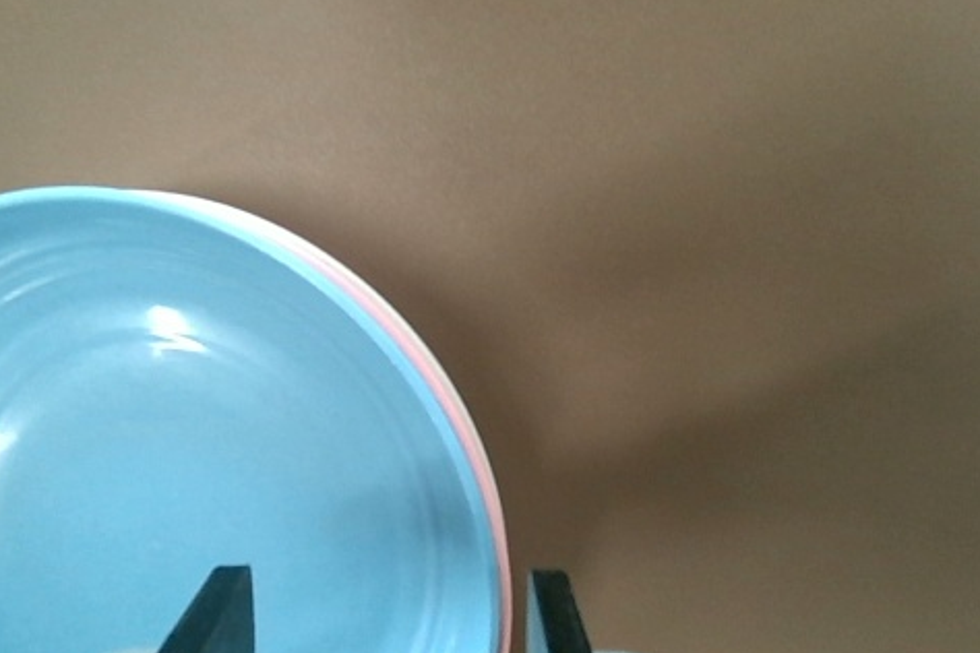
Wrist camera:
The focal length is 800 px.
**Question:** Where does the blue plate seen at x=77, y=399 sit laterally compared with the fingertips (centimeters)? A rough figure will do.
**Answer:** left: 10 centimeters

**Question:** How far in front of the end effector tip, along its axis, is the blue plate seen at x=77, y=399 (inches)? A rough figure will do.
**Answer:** 3 inches

